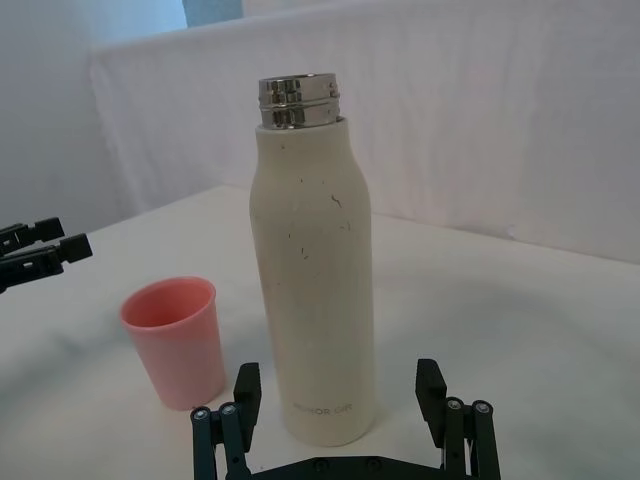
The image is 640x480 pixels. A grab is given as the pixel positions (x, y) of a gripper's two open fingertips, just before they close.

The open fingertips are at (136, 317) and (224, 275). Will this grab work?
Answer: No

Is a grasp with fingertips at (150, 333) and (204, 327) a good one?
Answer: No

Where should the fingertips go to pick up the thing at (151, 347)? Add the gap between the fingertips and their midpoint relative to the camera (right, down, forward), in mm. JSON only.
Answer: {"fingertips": [[115, 352], [233, 310]], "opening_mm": 90, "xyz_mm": [-114, 65, 305]}

